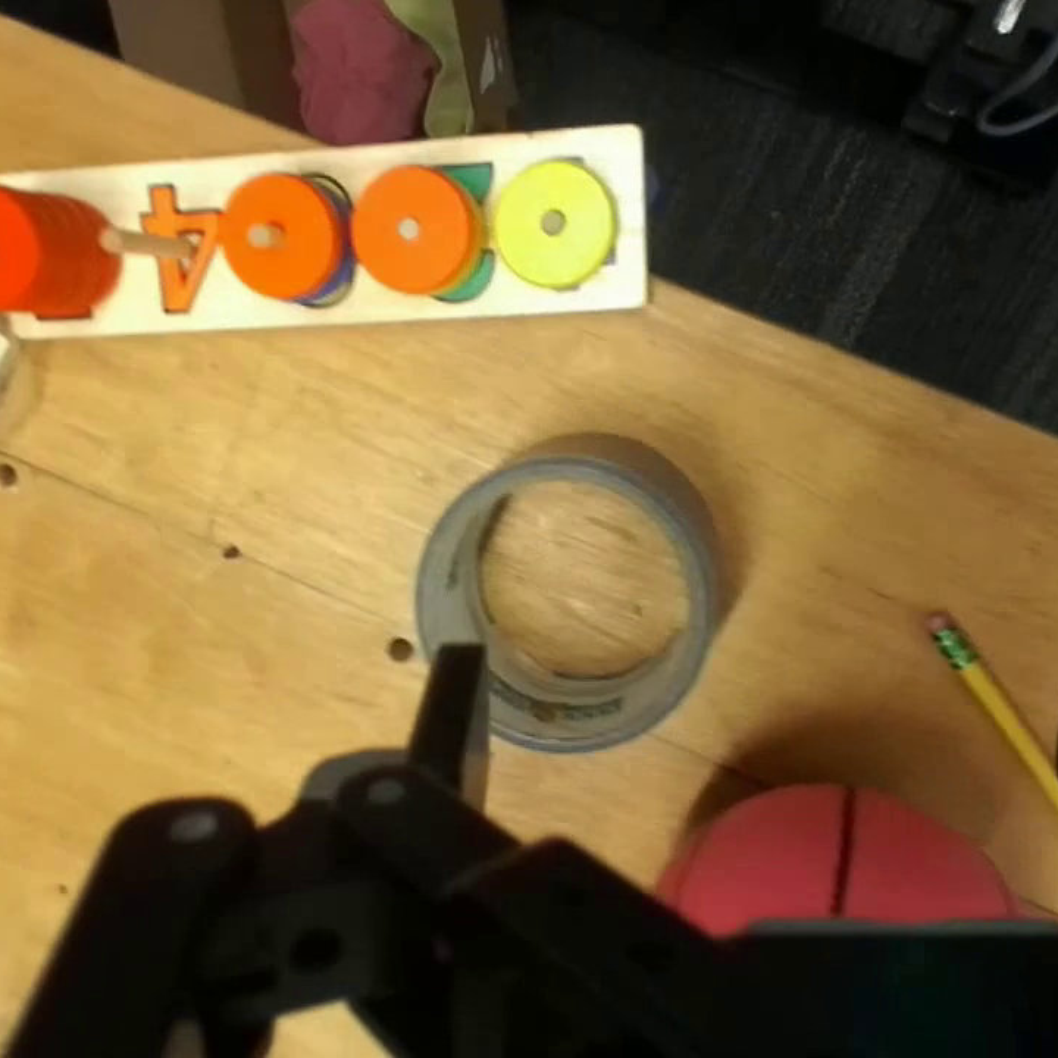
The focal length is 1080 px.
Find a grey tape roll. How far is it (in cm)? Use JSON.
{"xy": [562, 714], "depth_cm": 33.9}
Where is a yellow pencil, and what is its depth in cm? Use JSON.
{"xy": [954, 644], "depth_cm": 34.1}
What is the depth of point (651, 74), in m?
1.167
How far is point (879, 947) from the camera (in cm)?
9.4
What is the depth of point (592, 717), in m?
0.334
